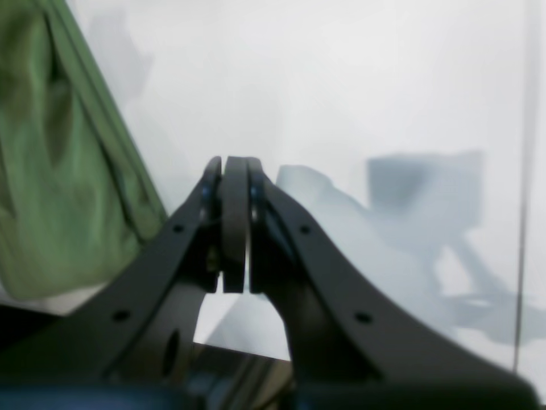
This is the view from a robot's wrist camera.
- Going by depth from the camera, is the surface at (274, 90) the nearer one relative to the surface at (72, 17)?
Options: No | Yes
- Yes
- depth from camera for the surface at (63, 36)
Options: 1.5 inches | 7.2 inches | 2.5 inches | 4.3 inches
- 7.2 inches
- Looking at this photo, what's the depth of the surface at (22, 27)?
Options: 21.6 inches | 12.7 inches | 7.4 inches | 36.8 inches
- 7.4 inches
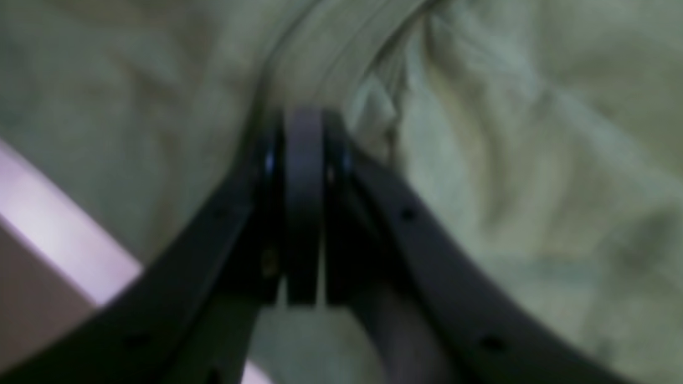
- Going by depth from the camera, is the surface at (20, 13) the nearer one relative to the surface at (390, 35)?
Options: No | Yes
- No
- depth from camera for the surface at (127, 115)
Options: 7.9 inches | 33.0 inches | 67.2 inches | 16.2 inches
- 7.9 inches
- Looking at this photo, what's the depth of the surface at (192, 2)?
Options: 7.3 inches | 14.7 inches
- 7.3 inches
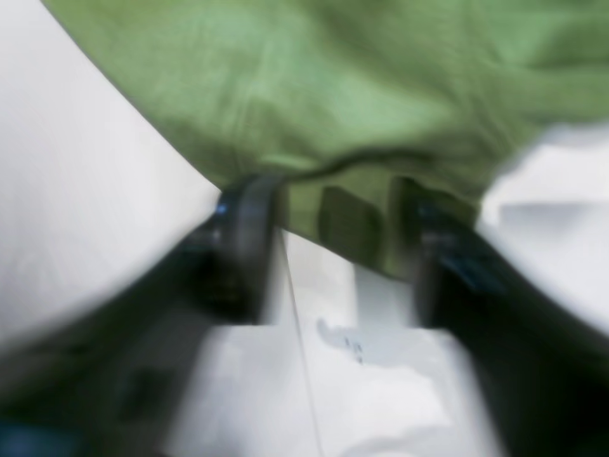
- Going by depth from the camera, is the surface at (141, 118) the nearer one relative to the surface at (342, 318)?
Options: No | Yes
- No
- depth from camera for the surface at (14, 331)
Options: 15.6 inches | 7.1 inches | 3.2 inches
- 15.6 inches
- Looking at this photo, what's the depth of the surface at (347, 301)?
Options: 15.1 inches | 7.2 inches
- 7.2 inches
